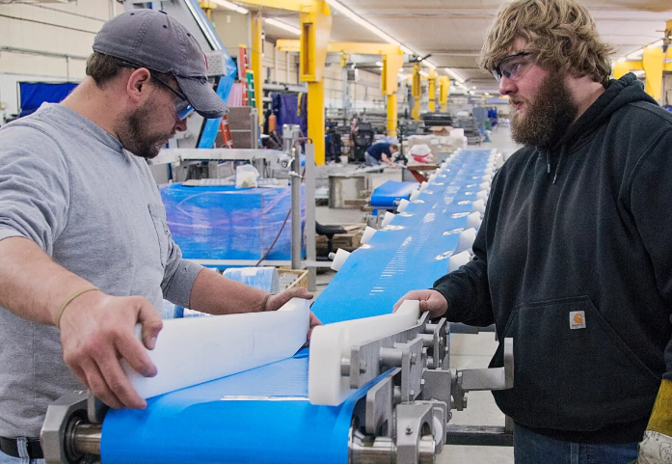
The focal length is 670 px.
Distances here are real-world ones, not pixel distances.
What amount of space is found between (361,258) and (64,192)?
56.0 inches

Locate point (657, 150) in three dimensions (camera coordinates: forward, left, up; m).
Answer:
(1.39, -0.67, 0.17)

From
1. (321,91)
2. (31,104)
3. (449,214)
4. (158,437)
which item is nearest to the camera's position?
(158,437)

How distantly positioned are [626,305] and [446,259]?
1064mm

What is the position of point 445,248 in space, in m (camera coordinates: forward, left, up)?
(2.71, -0.44, -0.07)

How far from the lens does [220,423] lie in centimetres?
107

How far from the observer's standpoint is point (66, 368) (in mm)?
1414

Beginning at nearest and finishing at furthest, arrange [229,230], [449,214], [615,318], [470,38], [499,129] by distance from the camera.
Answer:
[615,318] < [449,214] < [229,230] < [470,38] < [499,129]

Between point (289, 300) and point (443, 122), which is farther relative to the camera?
point (443, 122)

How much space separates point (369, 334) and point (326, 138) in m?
19.6

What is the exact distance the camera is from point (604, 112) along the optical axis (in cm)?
155

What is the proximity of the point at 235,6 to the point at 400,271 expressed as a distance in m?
11.9

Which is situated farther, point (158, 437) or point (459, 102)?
point (459, 102)

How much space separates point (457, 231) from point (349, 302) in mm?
1117

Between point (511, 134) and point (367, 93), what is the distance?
42439 mm

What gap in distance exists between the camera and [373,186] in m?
14.7

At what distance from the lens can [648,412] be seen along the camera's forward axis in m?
1.49

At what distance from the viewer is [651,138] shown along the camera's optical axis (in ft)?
4.63

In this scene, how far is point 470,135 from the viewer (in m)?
21.9

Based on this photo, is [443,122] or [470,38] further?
[470,38]

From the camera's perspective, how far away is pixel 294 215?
563 cm

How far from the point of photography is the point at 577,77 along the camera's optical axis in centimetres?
165

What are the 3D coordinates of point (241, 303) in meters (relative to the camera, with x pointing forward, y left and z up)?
(1.89, 0.27, -0.20)
